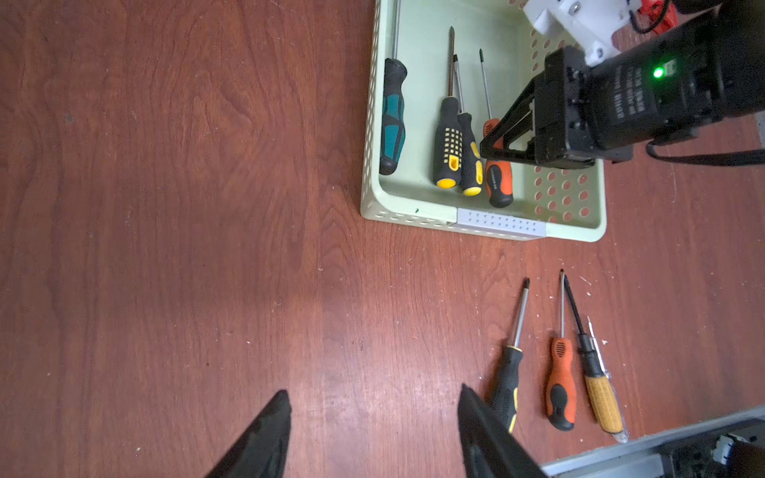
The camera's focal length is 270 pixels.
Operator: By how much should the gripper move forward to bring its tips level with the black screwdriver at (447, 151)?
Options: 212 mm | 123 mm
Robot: 212 mm
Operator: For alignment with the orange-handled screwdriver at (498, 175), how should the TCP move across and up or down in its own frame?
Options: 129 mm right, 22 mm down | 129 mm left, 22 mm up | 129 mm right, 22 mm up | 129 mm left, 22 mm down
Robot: 129 mm right, 22 mm up
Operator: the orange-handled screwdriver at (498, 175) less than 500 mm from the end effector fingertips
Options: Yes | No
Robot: Yes
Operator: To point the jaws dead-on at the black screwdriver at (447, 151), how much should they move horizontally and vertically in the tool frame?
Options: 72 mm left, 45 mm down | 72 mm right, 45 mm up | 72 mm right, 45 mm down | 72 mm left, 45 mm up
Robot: 72 mm right, 45 mm up
